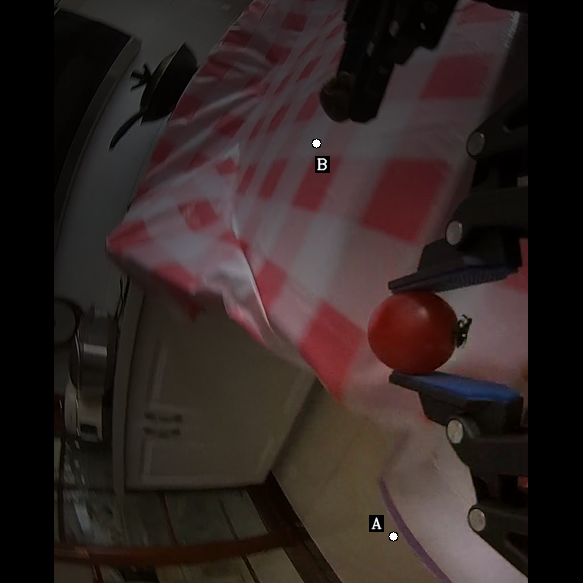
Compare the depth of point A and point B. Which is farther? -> Point A
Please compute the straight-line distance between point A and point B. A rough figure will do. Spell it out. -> One thousand ninety millimetres
